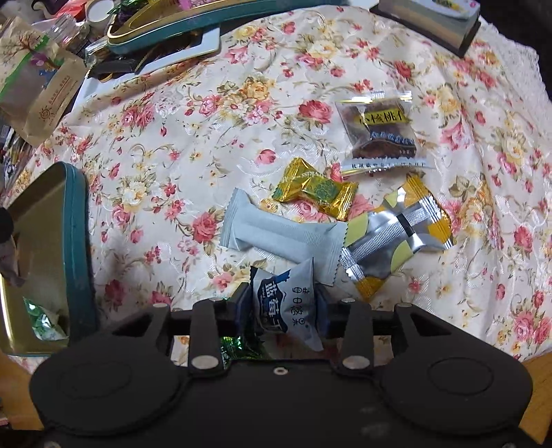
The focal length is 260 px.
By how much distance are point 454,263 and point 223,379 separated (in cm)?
17.0

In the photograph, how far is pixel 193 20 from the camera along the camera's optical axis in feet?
0.65

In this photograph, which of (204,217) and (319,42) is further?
(319,42)

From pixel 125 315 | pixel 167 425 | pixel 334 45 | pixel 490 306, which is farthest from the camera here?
pixel 334 45

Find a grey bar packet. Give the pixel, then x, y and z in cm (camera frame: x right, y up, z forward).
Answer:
(279, 234), at (-0.2, -0.5, 16.5)

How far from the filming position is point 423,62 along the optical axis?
0.19 meters

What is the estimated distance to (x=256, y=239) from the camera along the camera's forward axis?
0.548ft

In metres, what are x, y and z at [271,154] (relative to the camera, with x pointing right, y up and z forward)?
(-0.008, 0.053, 0.185)

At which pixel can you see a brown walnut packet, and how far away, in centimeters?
(380,132), 15.4 centimeters

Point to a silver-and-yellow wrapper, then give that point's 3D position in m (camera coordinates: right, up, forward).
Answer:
(393, 237), at (0.069, -0.007, 0.149)

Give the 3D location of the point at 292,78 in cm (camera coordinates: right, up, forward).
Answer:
(0.9, 13.3, 20.3)

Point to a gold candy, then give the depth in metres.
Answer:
[314, 191], 0.167 metres

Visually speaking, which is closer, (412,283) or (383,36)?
(412,283)

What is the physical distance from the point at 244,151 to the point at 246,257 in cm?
8.1

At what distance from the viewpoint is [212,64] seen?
0.710 ft

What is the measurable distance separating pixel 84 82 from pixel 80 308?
1.041 ft

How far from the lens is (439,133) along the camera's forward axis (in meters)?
0.18

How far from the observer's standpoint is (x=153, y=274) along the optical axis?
0.602 ft

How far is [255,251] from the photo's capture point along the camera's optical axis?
175 mm

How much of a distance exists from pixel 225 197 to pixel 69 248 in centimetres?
15.6

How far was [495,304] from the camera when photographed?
14.0cm

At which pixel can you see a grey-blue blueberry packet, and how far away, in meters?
(284, 299), 0.122 meters

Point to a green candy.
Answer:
(44, 321)
